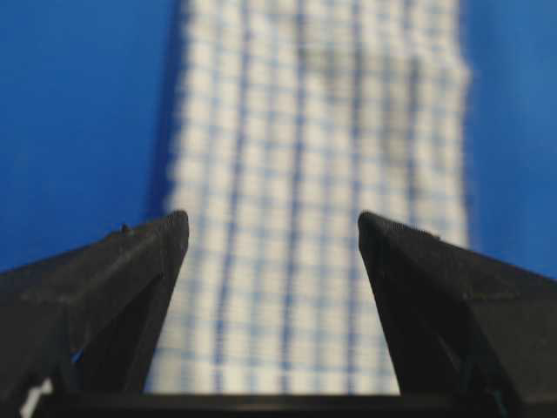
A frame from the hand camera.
Q: Find the real distance, not the image one, between the point at x=59, y=318 and the point at x=497, y=140.
A: 23.8 cm
Q: Which one's nearer, the point at x=497, y=140 or the point at x=59, y=318?
A: The point at x=59, y=318
Q: camera to the point at x=191, y=117 distance pls
A: 24.7 cm
Q: which one closer to camera, the point at x=41, y=282 or the point at x=200, y=64?
A: The point at x=41, y=282
